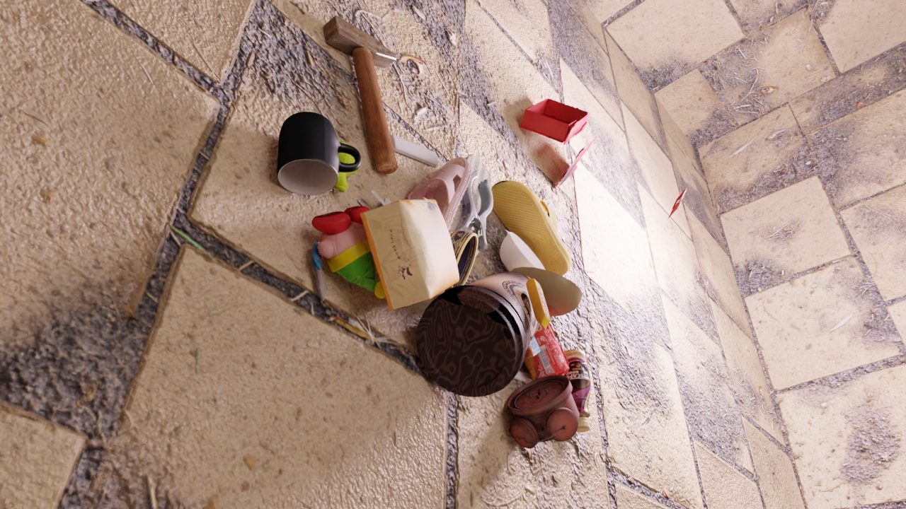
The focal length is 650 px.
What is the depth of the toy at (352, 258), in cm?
93.2
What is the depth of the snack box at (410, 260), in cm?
97.8
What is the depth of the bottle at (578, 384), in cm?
132.1
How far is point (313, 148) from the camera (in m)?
0.909
